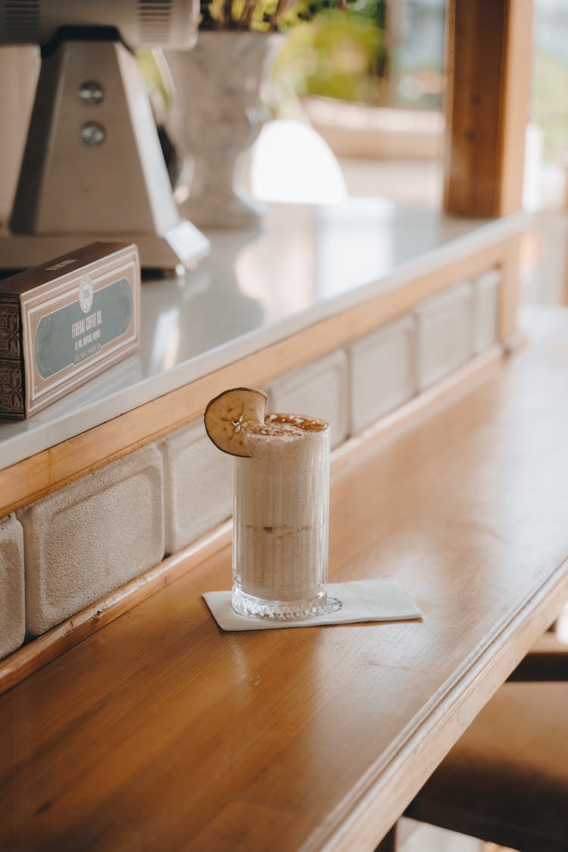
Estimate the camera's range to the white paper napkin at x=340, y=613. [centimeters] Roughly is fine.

Roughly 128 cm from the viewpoint.

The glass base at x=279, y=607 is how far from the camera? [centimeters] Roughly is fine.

I'd say 126 cm.

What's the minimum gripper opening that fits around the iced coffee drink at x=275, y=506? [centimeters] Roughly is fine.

7 cm

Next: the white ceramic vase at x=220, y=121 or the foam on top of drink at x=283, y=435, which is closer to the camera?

That's the foam on top of drink.

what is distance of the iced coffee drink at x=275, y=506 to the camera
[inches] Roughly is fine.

I'd say 48 in.

